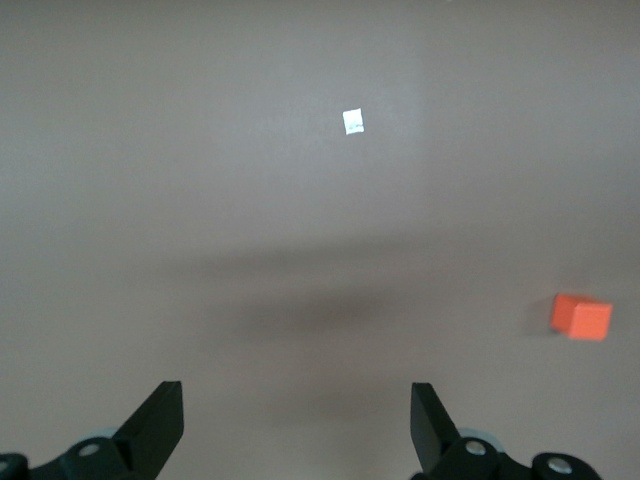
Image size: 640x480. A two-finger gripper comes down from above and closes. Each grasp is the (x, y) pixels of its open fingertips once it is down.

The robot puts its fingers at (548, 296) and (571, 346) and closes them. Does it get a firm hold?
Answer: No

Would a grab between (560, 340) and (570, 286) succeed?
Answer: Yes

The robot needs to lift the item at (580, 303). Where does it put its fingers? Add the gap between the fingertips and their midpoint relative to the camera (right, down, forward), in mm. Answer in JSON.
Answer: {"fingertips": [[565, 288], [586, 340]], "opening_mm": 89, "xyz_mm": [366, 102, 556]}

